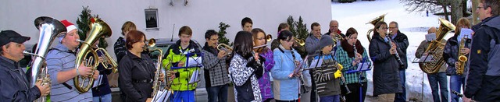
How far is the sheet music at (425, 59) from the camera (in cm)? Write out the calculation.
Edges: (418, 59), (433, 58)
Actual size ≈ 23.9 cm
Size in the image = √((433 - 418)² + (59 - 58)²) = 15 px
Focal length ≈ 490 px
Distance from the camera = focal length × actual size / size in the image = 490 × 23.9 / 15 = 780.7 cm
